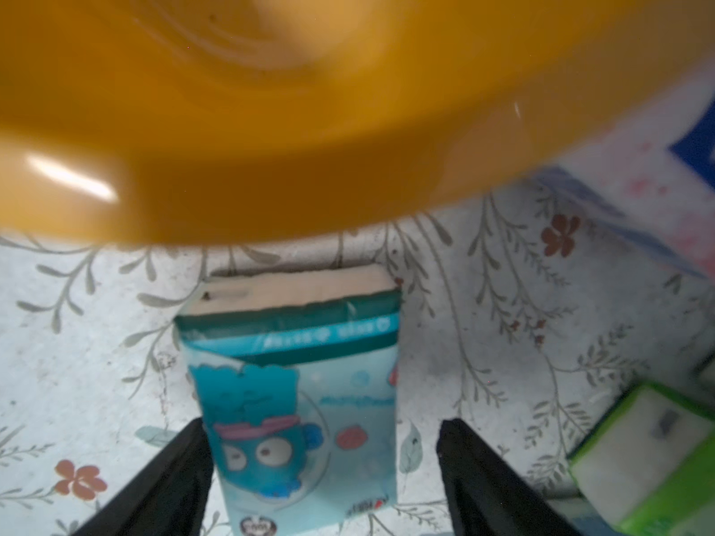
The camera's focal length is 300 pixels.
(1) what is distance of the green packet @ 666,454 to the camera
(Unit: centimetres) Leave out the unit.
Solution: 12.0
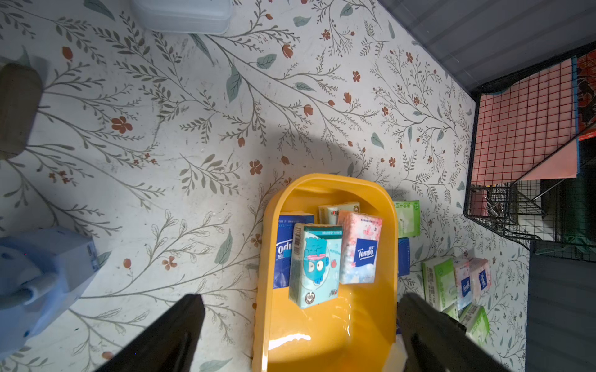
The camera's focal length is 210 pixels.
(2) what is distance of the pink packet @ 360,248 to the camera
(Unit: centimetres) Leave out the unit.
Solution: 23.0
